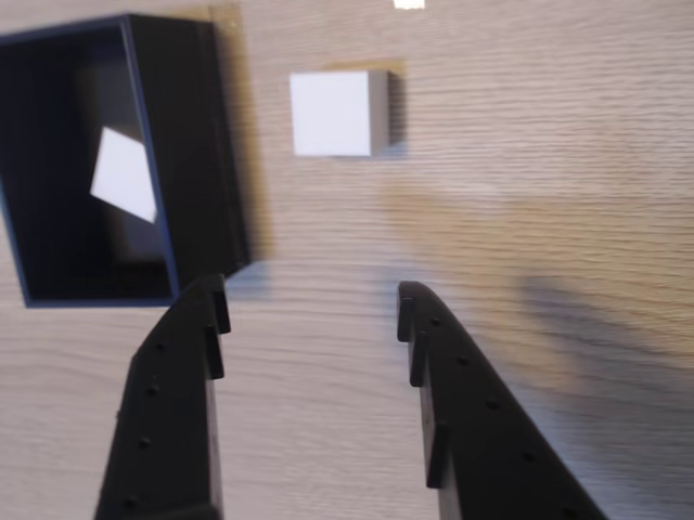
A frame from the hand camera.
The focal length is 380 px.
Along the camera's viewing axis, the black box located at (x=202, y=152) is 7.1 inches out.
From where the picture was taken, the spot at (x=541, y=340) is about 7.0 inches away.
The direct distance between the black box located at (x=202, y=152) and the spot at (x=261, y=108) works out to 1.6 inches.
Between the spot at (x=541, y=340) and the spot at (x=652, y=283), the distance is 2.0 inches.
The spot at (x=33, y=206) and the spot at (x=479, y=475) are 8.7 inches apart.
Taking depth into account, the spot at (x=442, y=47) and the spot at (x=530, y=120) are 2.0 inches apart.
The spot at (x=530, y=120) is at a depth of 6.6 inches.
